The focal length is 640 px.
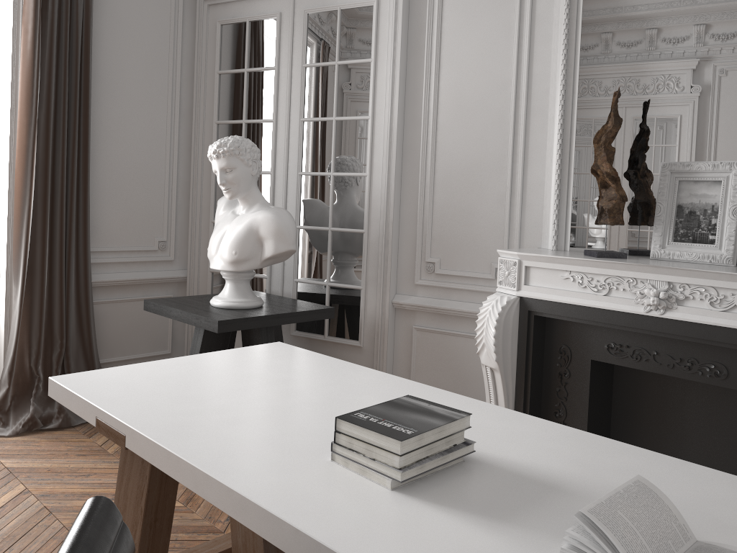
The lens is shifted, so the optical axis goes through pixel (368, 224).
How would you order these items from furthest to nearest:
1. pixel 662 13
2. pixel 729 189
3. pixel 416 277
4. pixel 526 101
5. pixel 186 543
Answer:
pixel 416 277, pixel 526 101, pixel 662 13, pixel 729 189, pixel 186 543

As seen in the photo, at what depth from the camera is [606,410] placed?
2.94 m

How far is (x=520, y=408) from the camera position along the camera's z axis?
2898mm

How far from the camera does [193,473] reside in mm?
1374

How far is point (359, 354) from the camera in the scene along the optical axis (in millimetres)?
3762

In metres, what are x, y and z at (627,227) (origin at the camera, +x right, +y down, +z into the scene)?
(1.20, 0.01, 2.95)

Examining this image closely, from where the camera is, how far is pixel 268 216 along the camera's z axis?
130 inches

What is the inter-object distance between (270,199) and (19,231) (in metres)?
1.44

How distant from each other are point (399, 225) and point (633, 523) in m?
2.71

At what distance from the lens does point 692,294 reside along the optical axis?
7.89ft

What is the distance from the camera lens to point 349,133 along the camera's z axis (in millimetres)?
3790

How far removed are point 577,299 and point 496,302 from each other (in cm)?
37

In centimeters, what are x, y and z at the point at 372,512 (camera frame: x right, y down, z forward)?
(1, 54, 120)

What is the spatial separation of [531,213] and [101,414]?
233 cm

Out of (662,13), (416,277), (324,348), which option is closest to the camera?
(662,13)

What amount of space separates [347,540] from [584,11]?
278 cm

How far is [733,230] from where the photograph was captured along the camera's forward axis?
2586mm

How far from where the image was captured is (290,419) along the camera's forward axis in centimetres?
169

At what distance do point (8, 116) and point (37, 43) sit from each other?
451mm

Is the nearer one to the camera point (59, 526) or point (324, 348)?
point (59, 526)

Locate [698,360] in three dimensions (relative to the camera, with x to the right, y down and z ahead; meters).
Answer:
(1.29, 0.53, 2.49)

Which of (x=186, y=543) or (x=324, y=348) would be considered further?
(x=324, y=348)

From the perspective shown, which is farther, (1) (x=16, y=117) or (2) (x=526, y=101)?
(1) (x=16, y=117)
